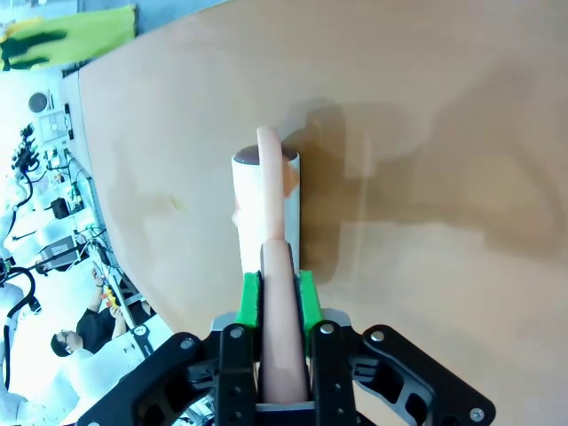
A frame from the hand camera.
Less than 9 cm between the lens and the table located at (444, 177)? no
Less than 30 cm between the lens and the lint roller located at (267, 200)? yes
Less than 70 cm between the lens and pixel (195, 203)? yes
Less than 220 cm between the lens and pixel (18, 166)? yes
